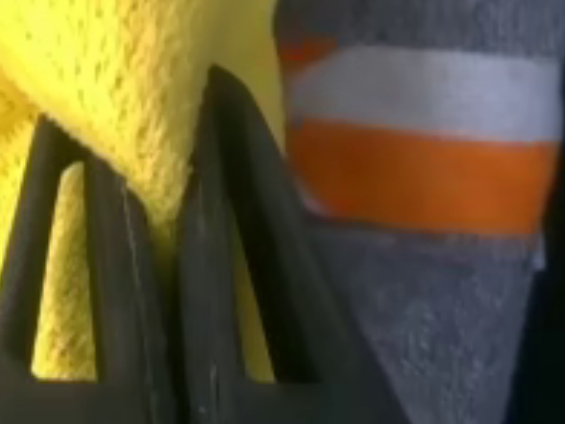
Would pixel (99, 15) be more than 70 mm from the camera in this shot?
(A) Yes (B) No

A

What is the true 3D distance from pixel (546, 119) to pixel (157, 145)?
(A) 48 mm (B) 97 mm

B

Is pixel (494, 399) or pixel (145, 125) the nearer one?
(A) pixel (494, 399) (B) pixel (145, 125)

B

